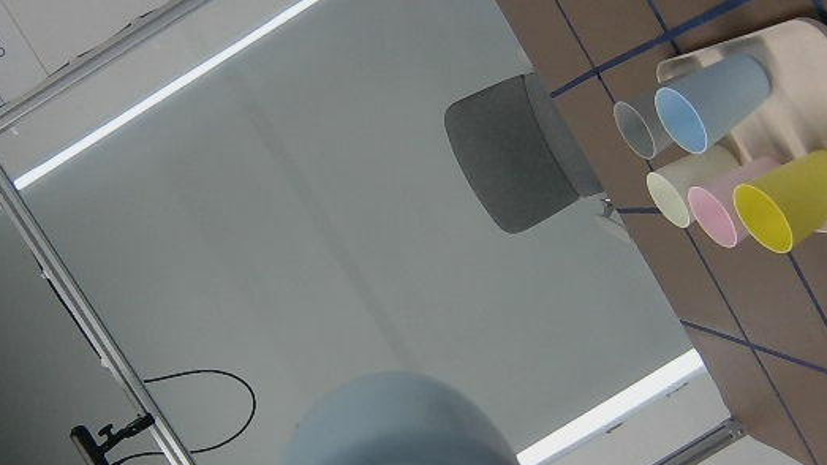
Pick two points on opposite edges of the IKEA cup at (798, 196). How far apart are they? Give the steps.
True span: about 6.7 cm
Edges: (782, 164), (815, 229)
Span in pixels = sqrt((815 - 782)^2 + (229 - 164)^2) = 73 px
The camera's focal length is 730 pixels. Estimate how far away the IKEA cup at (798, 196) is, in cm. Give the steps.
Depth = focal length * true span / span in pixels = 730 * 6.7 / 73 = 67.0 cm
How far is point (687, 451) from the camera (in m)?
1.368
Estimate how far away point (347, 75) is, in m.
2.210
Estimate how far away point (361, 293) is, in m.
2.266
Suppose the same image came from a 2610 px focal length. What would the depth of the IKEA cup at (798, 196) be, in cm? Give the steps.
Depth = focal length * true span / span in pixels = 2610 * 6.7 / 73 = 239.5 cm
